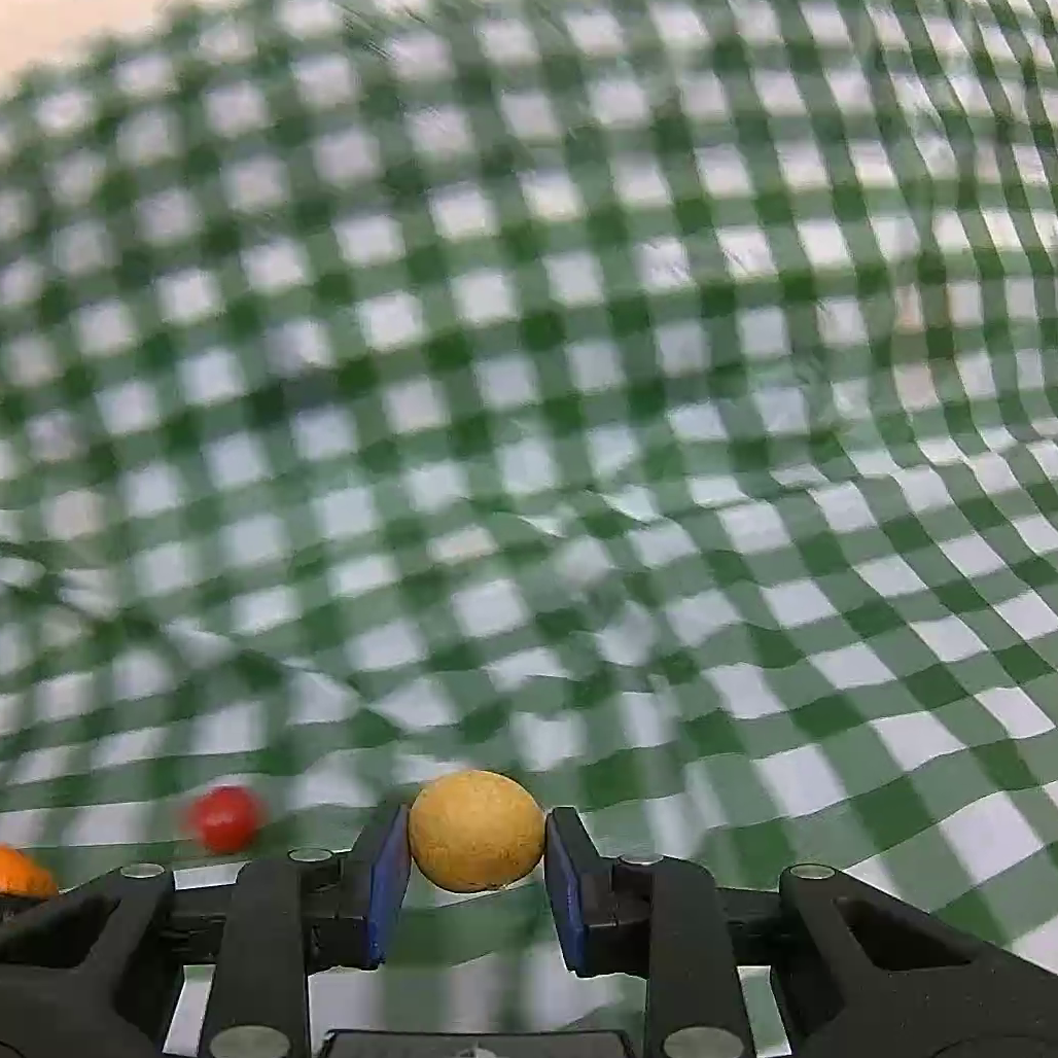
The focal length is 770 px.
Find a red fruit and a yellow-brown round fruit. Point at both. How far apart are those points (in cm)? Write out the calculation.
Red fruit: at (224, 818), depth ≈ 31.3 cm
Yellow-brown round fruit: at (475, 827), depth ≈ 12.6 cm
Gap in the image plane ≈ 11.7 cm
Depth gap = 31.3 - 12.6 = 18.7 cm
Distance = √(gap in the image plane² + depth gap²) = √(11.7² + 18.7²) = 22.1 cm
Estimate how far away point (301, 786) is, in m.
0.336
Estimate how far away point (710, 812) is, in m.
0.278
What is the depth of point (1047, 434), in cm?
44.9
